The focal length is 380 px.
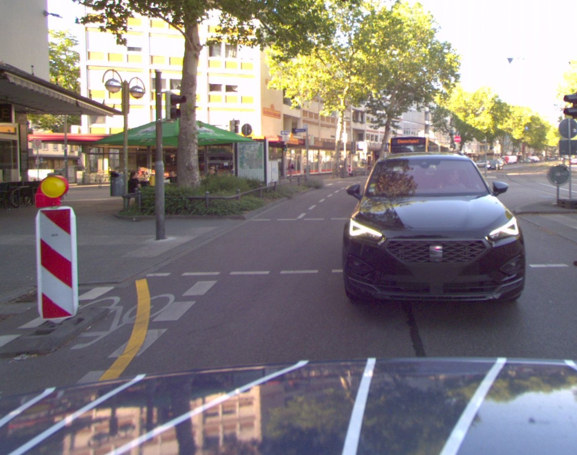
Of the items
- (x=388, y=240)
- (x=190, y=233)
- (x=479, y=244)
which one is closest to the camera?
(x=479, y=244)

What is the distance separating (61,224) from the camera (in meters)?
11.8

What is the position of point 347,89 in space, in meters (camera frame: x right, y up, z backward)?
(4.74, 10.92, -29.25)

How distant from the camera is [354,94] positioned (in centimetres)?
2971

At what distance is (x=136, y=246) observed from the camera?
8.76 meters

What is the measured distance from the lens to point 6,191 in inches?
565

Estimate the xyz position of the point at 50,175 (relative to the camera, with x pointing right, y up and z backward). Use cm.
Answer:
(-1462, 359, -2818)

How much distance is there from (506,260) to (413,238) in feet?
2.76

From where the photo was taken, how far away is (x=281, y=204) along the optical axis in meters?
14.3

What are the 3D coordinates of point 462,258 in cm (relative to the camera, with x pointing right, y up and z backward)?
(150, -28, -312)

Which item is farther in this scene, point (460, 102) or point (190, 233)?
point (460, 102)

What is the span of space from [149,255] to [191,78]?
7.10 m

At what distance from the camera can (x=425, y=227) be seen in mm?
3619

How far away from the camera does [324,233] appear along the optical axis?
8.90 metres

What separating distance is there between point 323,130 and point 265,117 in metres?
14.2

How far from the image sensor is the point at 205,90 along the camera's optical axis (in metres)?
31.7

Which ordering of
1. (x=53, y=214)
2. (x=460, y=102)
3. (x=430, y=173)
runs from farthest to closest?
(x=460, y=102), (x=53, y=214), (x=430, y=173)

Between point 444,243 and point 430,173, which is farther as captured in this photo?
point 430,173

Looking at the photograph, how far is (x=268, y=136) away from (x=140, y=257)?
960 inches

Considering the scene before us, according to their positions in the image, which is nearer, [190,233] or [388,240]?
[388,240]

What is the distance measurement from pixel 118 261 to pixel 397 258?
18.7 feet

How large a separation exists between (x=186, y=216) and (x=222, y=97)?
23348 millimetres

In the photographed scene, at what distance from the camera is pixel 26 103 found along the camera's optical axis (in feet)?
47.6
